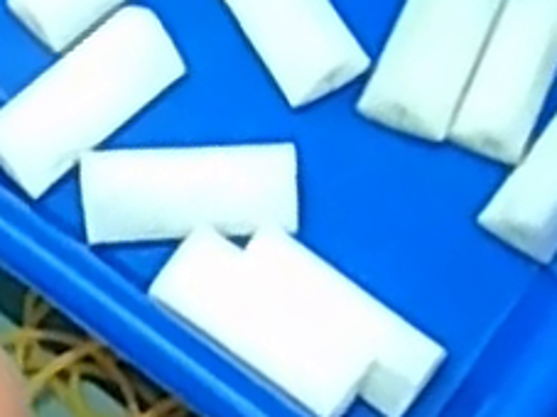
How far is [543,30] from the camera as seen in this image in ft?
1.151

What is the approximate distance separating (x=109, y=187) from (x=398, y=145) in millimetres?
66

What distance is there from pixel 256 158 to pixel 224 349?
0.138 feet

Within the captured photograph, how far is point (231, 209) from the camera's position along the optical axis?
32.9 cm

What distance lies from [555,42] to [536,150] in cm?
2.6

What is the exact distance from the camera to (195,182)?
0.332 meters

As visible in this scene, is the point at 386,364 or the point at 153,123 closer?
the point at 386,364

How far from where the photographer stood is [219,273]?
324 millimetres

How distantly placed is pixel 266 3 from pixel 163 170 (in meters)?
0.047

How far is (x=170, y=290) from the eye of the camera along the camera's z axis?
0.321 meters

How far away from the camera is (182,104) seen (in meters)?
0.354

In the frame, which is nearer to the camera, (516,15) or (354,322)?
(354,322)

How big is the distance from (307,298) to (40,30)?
0.294 ft

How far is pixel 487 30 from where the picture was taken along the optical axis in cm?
35.5

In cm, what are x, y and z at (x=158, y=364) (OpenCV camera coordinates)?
(-2.4, 3.1, 31.5)

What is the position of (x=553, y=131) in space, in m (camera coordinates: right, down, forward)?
(0.061, -0.017, 0.346)

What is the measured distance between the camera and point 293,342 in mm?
318

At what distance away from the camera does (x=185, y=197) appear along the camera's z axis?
33.2cm

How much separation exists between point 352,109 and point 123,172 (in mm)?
55

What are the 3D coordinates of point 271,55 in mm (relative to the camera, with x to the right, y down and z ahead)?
(-2, -34, 351)

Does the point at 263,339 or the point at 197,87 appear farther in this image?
the point at 197,87
